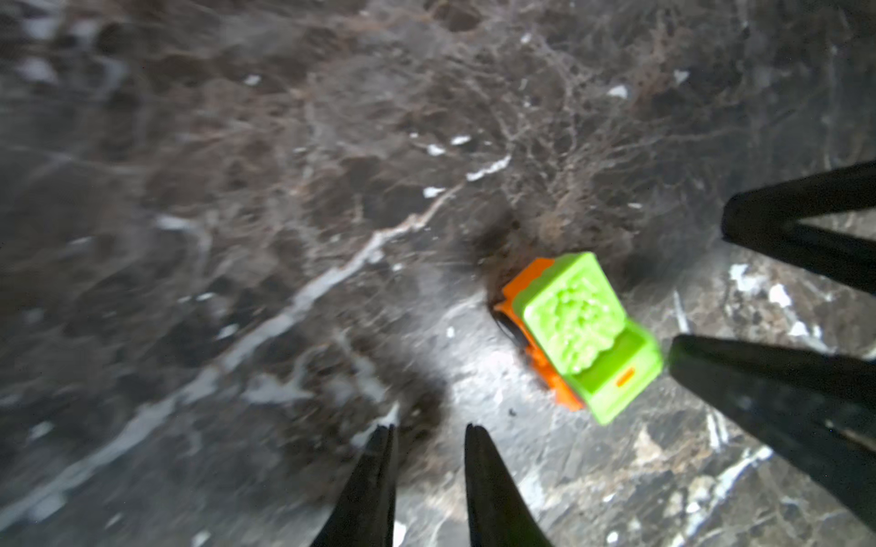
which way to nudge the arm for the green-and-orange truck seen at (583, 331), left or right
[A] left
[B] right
B
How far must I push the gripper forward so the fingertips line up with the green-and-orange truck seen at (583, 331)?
6 mm
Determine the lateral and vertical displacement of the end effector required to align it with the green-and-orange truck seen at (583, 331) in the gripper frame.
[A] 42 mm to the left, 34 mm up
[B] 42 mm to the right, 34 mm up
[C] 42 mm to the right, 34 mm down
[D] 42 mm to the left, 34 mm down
B
